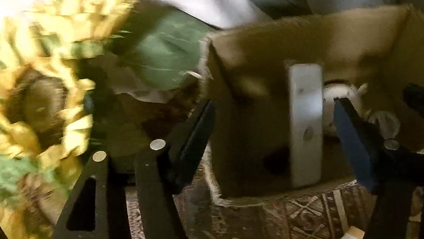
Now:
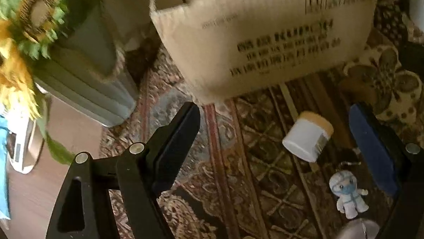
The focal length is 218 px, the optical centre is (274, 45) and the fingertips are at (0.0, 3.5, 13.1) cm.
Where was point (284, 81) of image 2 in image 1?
[338, 186]
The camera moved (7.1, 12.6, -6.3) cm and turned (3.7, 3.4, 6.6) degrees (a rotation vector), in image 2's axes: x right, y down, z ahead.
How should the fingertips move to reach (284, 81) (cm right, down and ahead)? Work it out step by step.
Same point in image 1: (338, 186)
Lens distortion: too large to triangulate
Depth by eye: about 26.9 cm
Right of the camera = (x - centre x) * depth / focal length = (284 - 274) * 26.9 / 218 = 1.2 cm
Down from the camera = (y - centre y) * depth / focal length = (81 - 45) * 26.9 / 218 = 4.4 cm
Offset = (right, down, depth) - fingertips = (1.2, 4.4, 26.9) - (0.0, 3.5, 13.1) = (1.2, 0.9, 13.8) cm
Between the fingers? no
